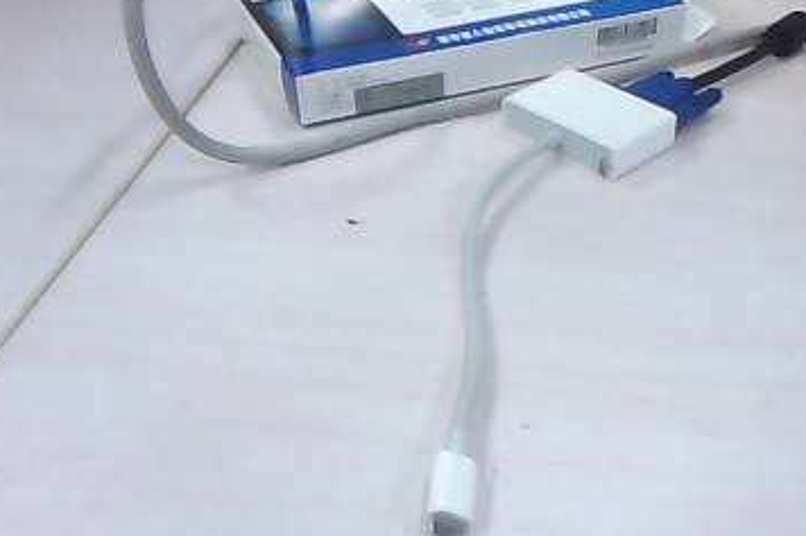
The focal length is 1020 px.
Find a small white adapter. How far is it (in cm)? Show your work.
Location: (607, 127)
Edge pixels: (524, 91), (659, 153)
Apparent size = √((659 - 524)² + (153 - 91)²) = 149 px
Actual size ≈ 6.1 cm
Depth = focal length × actual size / apparent size = 1020 × 6.1 / 149 = 41.8 cm
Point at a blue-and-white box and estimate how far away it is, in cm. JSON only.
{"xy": [392, 37], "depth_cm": 43.2}
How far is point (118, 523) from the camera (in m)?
0.259
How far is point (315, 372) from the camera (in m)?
0.304
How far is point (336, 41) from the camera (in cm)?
42.7
